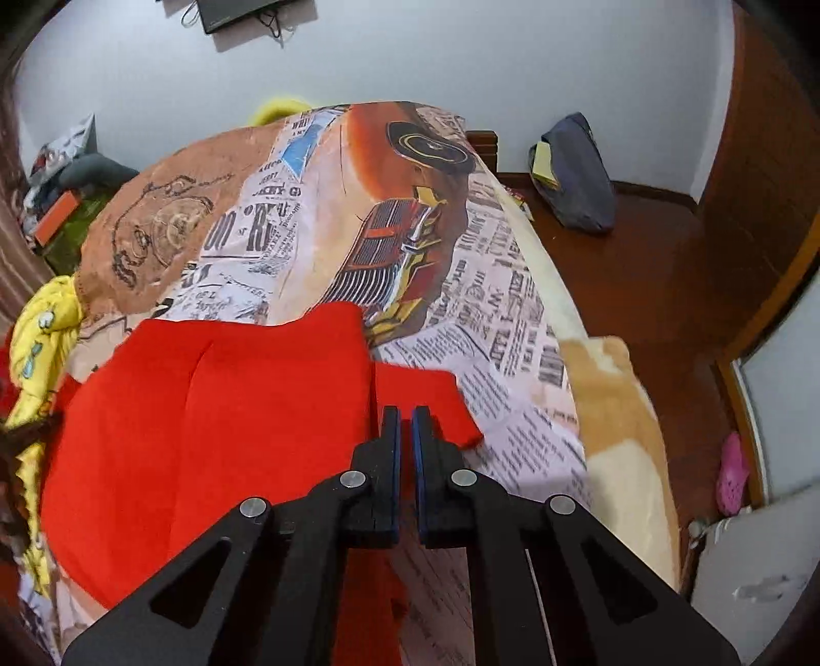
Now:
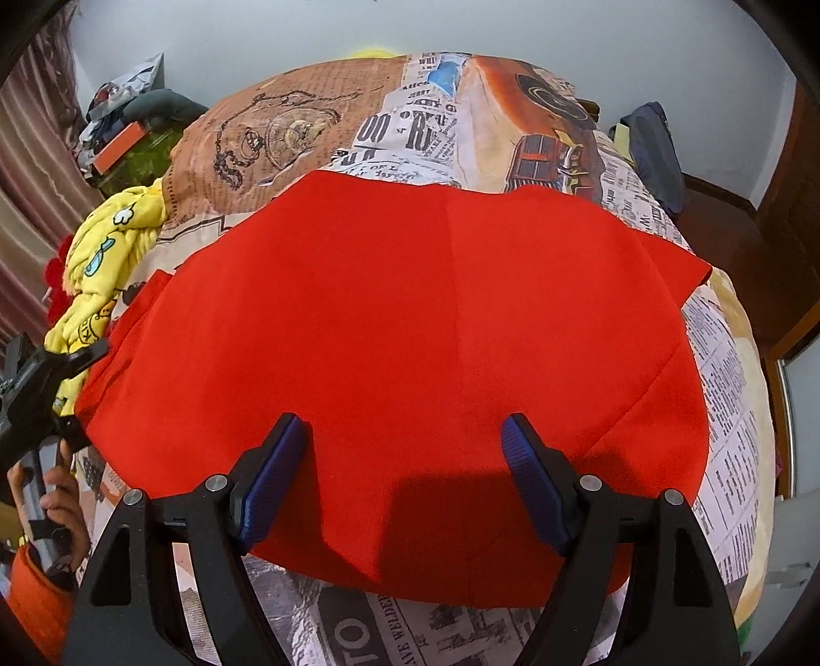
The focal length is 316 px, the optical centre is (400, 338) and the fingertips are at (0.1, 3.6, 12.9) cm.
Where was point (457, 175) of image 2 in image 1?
[277, 286]
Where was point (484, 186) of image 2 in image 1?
[302, 297]
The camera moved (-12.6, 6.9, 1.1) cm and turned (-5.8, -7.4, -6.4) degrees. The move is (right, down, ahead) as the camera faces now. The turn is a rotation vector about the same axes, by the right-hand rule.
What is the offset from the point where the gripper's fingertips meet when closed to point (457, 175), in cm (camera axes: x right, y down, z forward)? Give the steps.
In image 1: (277, 286)
Lens distortion: too large to triangulate
Estimated depth ≈ 26.8 cm
Right of the camera ≈ 5.4 cm
Down from the camera ≈ -15.4 cm
From the fingertips = (right, down, depth) − fingertips = (5.4, -15.4, 26.8) − (0.1, 3.6, 12.9) = (5.3, -19.0, 13.9) cm
Would the fingertips close on that exact spot? no
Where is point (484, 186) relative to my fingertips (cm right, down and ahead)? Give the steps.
In image 1: (302, 297)
Lens distortion: too large to triangulate
Estimated depth ≈ 27.9 cm
Right of the camera ≈ 8.3 cm
Down from the camera ≈ -15.0 cm
From the fingertips = (right, down, depth) − fingertips = (8.3, -15.0, 27.9) − (0.1, 3.6, 12.9) = (8.2, -18.6, 15.0) cm
Would the fingertips close on that exact spot? no
